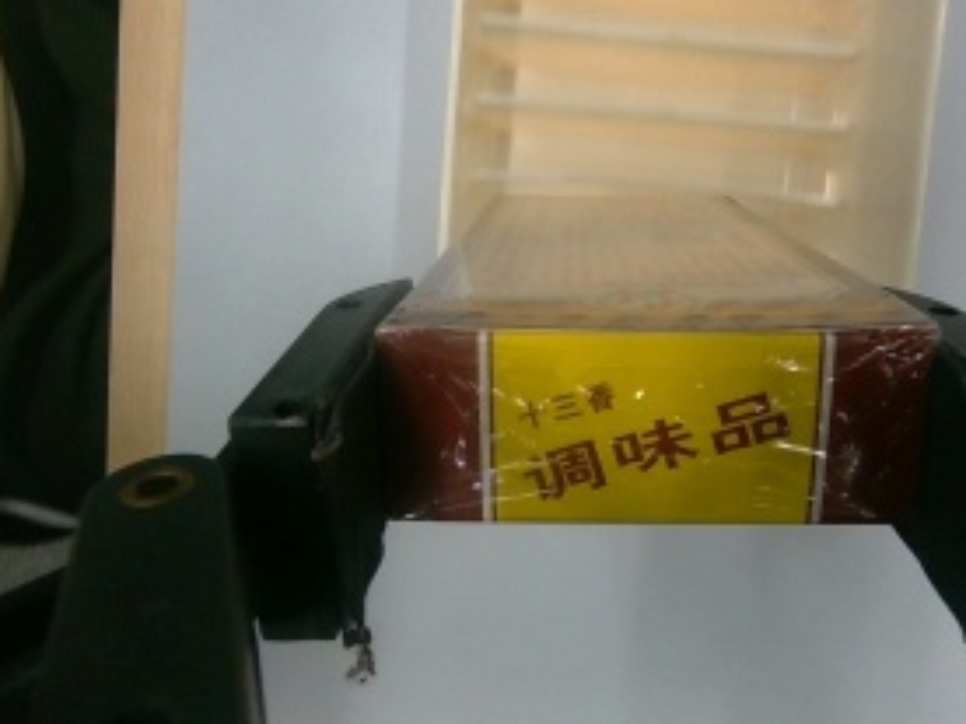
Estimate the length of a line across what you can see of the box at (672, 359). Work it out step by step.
True span ≈ 5.8 cm
Edges: (379, 356), (928, 362)
Span in pixels = √((928 - 379)² + (362 - 356)²) = 549 px
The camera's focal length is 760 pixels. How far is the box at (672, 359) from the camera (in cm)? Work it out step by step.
Depth = focal length × true span / span in pixels = 760 × 5.8 / 549 = 8.0 cm
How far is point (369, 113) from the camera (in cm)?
30.3
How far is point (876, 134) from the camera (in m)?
0.23
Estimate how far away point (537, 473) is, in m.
0.08
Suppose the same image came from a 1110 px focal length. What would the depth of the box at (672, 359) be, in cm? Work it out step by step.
Depth = focal length × true span / span in pixels = 1110 × 5.8 / 549 = 11.7 cm
